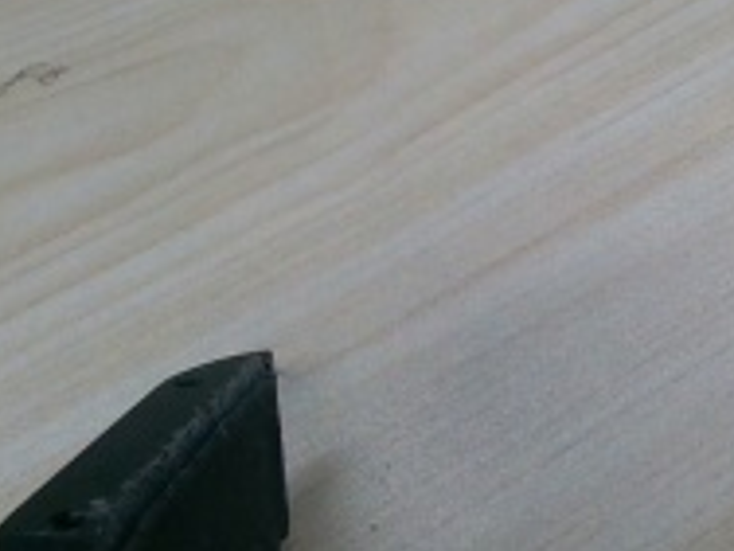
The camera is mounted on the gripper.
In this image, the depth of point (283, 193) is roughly 148 millimetres.
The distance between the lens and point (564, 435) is 113 millimetres.
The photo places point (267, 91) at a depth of 162 millimetres.
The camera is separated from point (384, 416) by 121 millimetres.
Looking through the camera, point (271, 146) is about 154 millimetres away.
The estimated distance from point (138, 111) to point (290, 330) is 58 millimetres.
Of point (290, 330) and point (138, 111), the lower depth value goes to point (290, 330).
